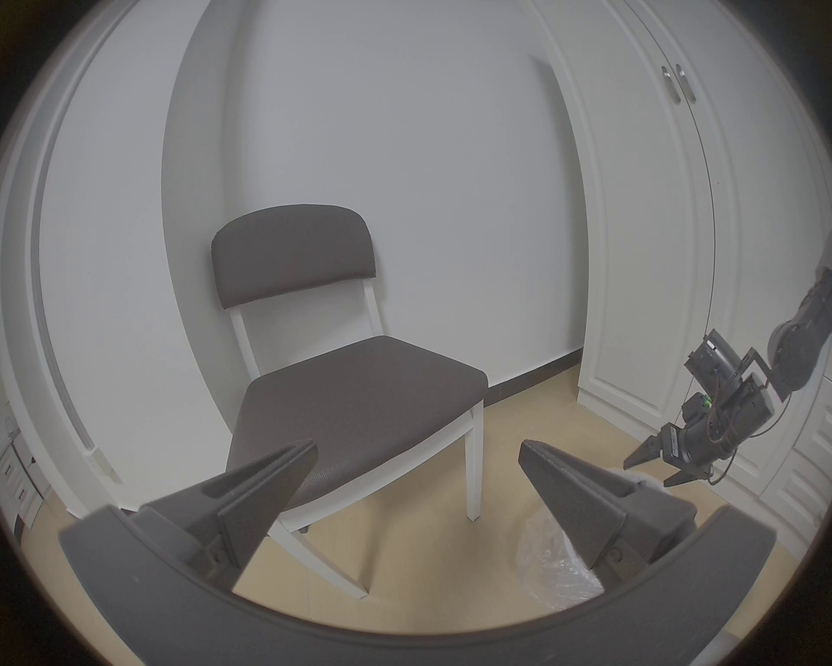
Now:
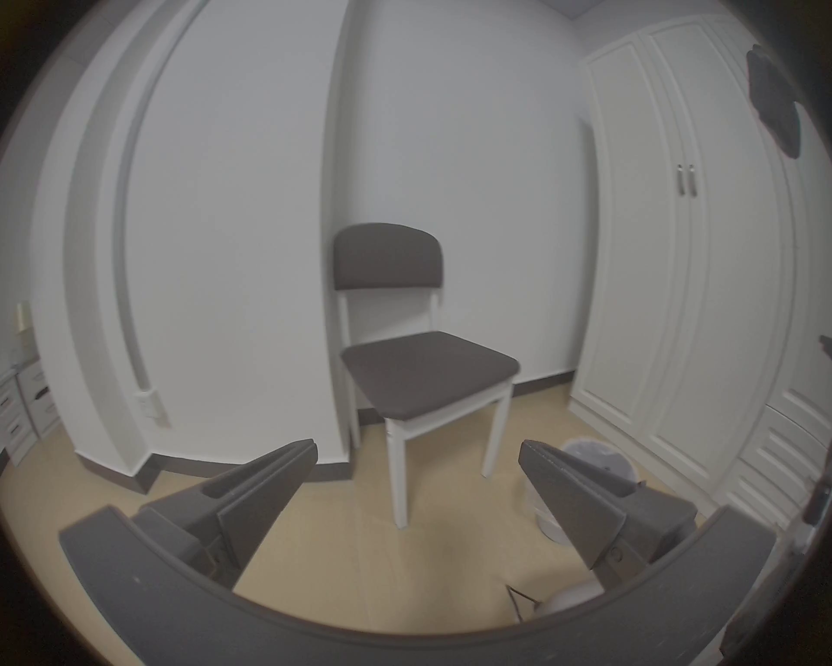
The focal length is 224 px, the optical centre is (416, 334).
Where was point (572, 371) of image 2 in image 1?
[578, 352]
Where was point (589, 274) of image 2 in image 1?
[579, 232]
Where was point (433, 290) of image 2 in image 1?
[366, 281]
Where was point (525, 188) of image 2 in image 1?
[476, 133]
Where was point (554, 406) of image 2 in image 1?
[559, 400]
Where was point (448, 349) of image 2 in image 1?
[379, 365]
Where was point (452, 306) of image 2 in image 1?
[398, 297]
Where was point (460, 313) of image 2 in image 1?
[414, 305]
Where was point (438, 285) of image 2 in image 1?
[371, 273]
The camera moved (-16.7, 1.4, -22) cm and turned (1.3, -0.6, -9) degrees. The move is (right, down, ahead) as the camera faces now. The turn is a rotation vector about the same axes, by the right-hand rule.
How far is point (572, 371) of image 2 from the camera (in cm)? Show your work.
Match in image 1: (578, 352)
Lens distortion: too large to triangulate
Depth ≈ 126.1 cm
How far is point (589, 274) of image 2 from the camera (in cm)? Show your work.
Match in image 1: (579, 232)
Lens distortion: too large to triangulate
Depth ≈ 106.8 cm
